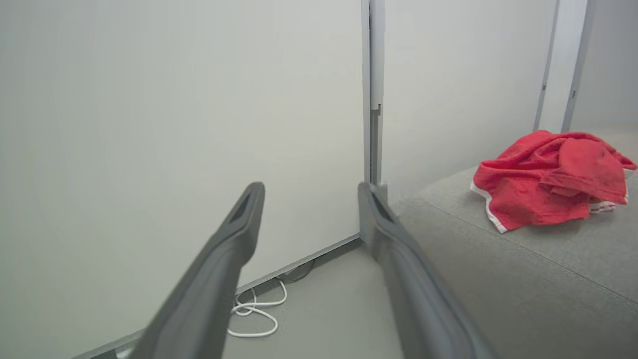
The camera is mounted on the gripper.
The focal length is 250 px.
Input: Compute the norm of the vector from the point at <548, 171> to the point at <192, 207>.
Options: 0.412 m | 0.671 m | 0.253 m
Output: 0.671 m
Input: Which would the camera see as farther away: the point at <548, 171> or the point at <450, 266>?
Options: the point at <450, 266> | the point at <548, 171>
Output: the point at <450, 266>
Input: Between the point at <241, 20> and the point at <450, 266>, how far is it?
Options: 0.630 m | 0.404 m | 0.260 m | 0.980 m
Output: 0.630 m
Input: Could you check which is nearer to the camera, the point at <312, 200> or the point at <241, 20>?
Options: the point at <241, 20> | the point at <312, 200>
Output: the point at <241, 20>
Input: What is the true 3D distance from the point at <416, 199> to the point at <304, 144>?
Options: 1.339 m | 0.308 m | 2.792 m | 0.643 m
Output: 0.308 m
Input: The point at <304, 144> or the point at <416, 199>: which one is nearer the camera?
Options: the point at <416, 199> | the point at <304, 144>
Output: the point at <416, 199>
